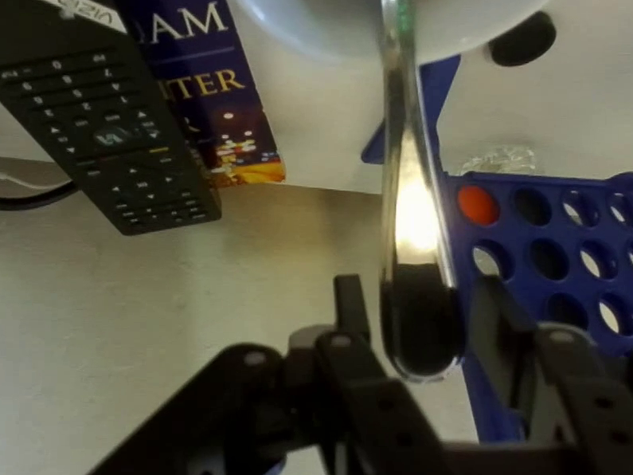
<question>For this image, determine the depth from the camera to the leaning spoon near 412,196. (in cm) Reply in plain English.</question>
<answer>Roughly 14.9 cm from the viewpoint.</answer>
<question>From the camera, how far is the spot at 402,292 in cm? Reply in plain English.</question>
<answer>The depth is 15.2 cm.</answer>
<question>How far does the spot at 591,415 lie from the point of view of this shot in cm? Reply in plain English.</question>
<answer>Looks like 9.3 cm.</answer>
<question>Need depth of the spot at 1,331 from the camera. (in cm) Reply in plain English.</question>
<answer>I'd estimate 31.9 cm.</answer>
